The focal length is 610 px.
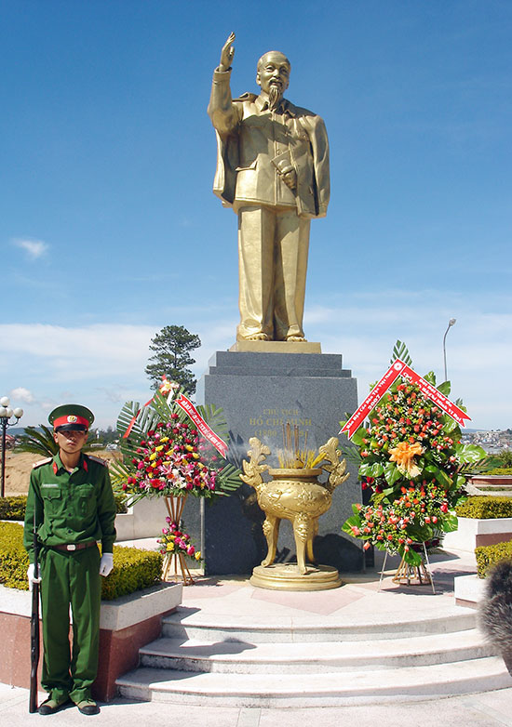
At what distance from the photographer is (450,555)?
8.15 m

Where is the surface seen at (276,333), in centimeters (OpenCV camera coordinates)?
(26, -39, 794)

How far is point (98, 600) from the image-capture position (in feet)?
12.6

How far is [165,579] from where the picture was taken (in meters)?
6.14

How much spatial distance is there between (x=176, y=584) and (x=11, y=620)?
126 cm

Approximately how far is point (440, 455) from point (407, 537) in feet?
2.78

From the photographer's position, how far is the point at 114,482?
20.4 feet

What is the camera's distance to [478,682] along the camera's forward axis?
4.12 metres

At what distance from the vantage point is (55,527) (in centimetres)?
380

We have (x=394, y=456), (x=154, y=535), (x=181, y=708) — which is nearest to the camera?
(x=181, y=708)

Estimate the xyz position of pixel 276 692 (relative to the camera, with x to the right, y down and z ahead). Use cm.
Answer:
(13, 208, 388)

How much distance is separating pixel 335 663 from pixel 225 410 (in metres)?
3.20

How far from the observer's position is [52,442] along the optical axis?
18.0 ft

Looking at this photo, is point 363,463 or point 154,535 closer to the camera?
point 363,463

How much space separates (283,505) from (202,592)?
3.63ft

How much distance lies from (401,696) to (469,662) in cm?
75

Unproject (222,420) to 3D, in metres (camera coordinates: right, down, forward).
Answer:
(-0.37, 0.62, 6.68)

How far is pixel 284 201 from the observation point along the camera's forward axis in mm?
7691

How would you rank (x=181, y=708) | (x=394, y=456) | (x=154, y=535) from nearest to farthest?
(x=181, y=708)
(x=394, y=456)
(x=154, y=535)

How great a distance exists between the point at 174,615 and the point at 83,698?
114 centimetres

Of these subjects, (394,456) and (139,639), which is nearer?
(139,639)

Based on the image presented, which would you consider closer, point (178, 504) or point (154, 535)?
point (178, 504)

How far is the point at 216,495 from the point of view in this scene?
6398 millimetres
